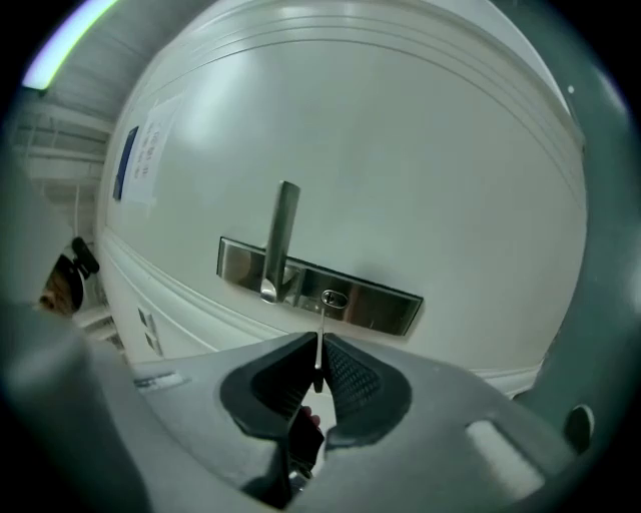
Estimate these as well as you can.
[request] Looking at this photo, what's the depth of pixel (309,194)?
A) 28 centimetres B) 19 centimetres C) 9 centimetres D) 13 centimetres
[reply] B
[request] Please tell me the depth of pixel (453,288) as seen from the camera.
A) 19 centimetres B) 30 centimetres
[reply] A
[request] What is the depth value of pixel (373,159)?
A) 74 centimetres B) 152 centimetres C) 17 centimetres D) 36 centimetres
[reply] C
